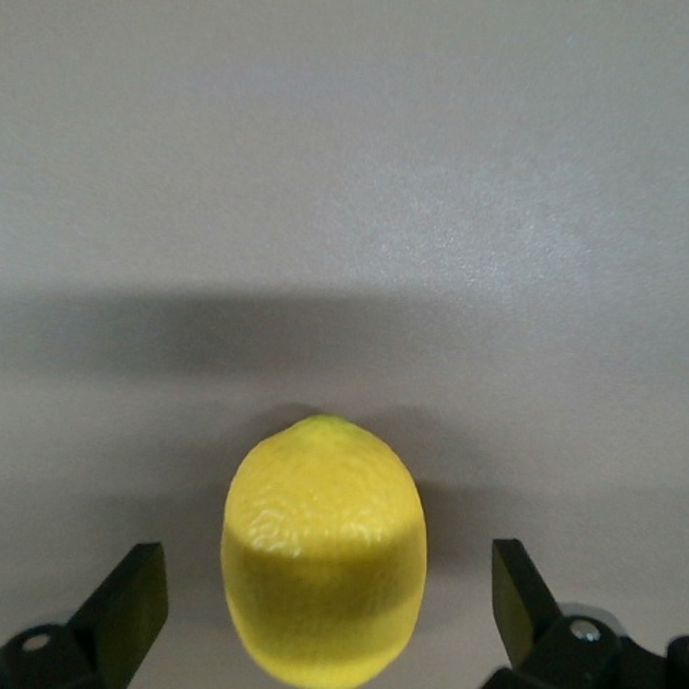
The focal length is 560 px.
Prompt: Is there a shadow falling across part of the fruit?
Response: Yes, there is.

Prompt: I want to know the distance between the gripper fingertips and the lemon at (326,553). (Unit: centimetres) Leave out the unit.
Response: 0.5

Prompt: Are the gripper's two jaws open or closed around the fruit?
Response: Open, not touching it.

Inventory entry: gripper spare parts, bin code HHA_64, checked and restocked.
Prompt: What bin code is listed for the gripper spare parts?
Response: The bin code listed is HHA_64.

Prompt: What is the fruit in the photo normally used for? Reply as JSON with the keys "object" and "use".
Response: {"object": "lemon", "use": "adding sour juice or zest to food and drinks"}

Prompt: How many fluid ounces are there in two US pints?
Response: There are 32 US fluid ounces in two US pints.

